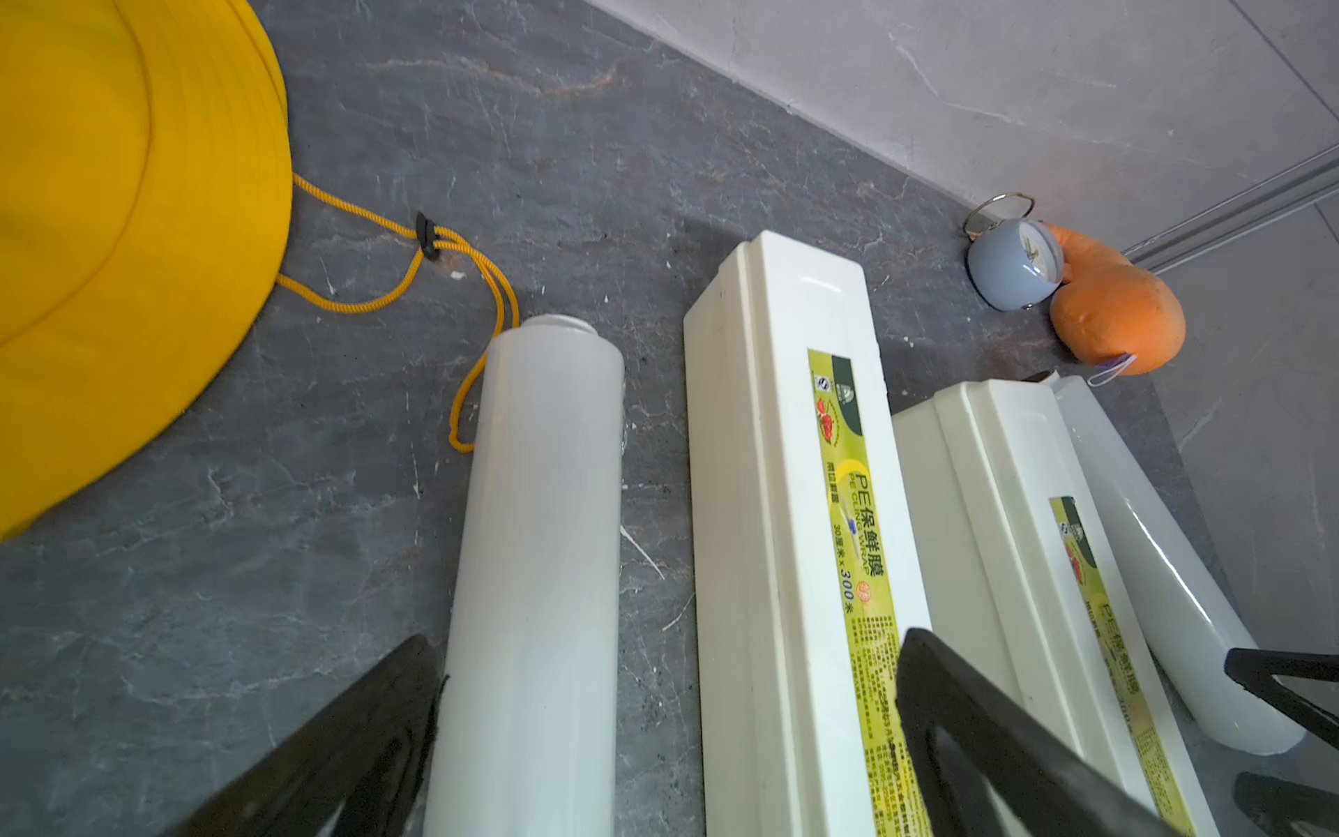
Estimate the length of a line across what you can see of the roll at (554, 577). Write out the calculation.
True size: about 6.2 cm
Opposite edges: (457, 574), (618, 579)
Size in pixels = sqrt((618 - 457)^2 + (579 - 574)^2) = 161 px
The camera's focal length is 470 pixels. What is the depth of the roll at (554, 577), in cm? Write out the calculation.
Depth = focal length * true size / size in pixels = 470 * 6.2 / 161 = 18.1 cm
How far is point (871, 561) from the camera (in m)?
0.200
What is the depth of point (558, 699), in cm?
16.5
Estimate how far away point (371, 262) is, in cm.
24.3
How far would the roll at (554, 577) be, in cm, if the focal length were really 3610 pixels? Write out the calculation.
Depth = focal length * true size / size in pixels = 3610 * 6.2 / 161 = 139.0 cm
